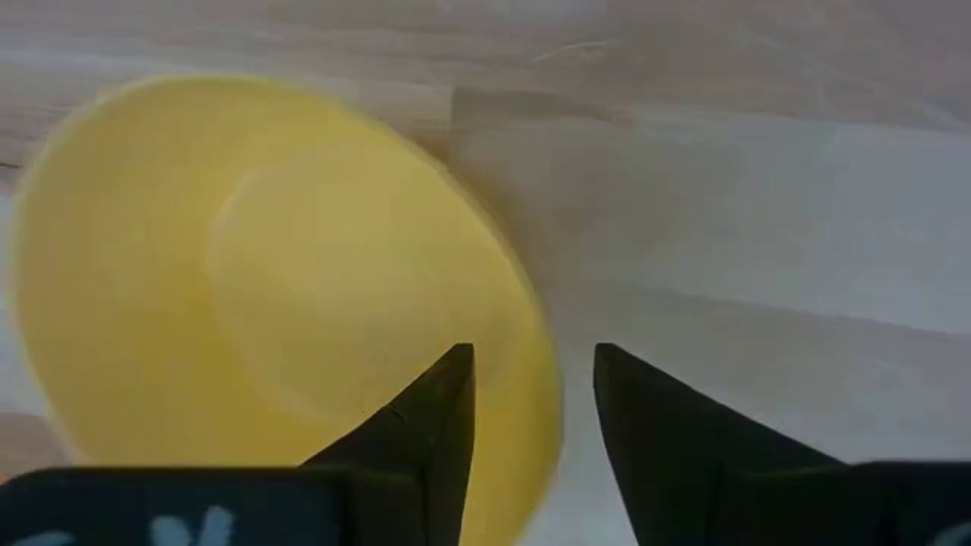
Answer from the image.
To grasp the yellow bowl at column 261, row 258, the jaws have to slide left.
The depth at the yellow bowl is 13.9 centimeters.
